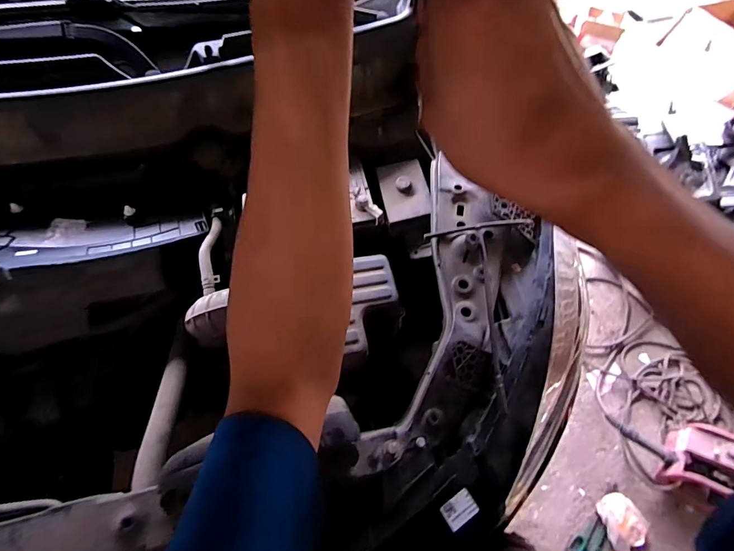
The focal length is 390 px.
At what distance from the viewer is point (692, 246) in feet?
0.489

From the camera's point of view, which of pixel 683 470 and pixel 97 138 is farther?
pixel 683 470

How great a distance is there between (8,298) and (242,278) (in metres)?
0.639

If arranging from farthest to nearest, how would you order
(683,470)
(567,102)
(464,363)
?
(683,470)
(464,363)
(567,102)

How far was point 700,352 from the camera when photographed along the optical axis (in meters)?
0.196

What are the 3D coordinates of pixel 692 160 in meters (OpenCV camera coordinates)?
(1.619, -0.572, 1.792)

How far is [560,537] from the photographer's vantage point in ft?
4.109

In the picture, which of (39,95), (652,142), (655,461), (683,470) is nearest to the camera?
(39,95)

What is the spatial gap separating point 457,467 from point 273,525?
352 millimetres

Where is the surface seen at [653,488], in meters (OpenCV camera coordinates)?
(0.993, 0.737, 1.291)

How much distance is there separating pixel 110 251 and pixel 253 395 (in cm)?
55.3

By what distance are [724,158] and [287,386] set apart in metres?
2.752

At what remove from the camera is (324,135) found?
231mm

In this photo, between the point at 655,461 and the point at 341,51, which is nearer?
the point at 341,51

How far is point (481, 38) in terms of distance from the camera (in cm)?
14.2

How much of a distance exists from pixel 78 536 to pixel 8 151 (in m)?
0.585

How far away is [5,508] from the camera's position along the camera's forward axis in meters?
0.544

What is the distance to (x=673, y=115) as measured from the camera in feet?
7.048

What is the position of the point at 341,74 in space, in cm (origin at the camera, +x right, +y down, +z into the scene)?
(-1.4, -11.6, 22.2)

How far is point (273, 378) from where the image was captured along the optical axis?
0.820 feet

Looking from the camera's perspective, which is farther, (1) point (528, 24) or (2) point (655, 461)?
(2) point (655, 461)

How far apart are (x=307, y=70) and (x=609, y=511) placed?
1.606m

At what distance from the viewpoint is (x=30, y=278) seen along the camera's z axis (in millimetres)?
649
